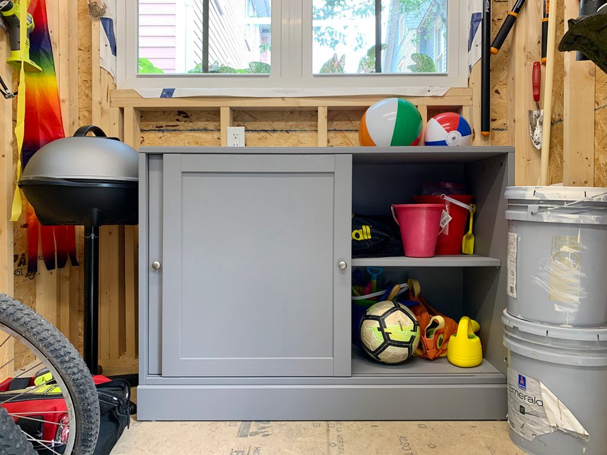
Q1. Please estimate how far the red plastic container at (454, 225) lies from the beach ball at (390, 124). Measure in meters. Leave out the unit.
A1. 0.436

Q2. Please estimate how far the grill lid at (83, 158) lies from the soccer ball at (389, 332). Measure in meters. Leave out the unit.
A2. 1.146

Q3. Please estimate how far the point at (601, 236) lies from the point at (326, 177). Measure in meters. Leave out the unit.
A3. 0.814

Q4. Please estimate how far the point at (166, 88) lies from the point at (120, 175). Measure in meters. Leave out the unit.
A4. 0.636

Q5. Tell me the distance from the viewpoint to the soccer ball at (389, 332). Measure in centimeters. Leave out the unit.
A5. 174.5

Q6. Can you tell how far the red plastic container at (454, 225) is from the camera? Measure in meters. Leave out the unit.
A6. 1.883

